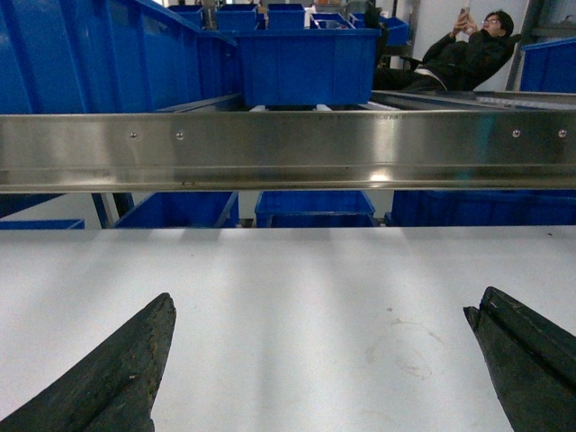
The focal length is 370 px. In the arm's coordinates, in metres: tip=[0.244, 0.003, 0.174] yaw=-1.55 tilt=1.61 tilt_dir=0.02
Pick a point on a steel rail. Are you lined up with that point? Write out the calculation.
Steel rail: pixel (288, 148)
Spot straight below the gripper: below the picture
Offset right in the picture ≈ -0.019 m
Offset up in the picture ≈ 0.363 m
Picture right, in the arm's axes = (cos(yaw), sin(yaw)) = (cos(-1.55), sin(-1.55)) = (0.021, -1.000)
Picture up, in the arm's axes = (-sin(yaw), cos(yaw)) = (1.000, 0.021)
Move = offset right × picture right + offset up × picture up = -0.019 × (0.021, -1.000) + 0.363 × (1.000, 0.021) = (0.363, 0.027) m
Target = tip + move = (0.244, 0.003) + (0.363, 0.027) = (0.607, 0.030) m
Distance to move = √(0.363² + 0.027²) = 0.364 m
Lined up (within 0.02 m)? 0.364 ≥ 0.02, so no
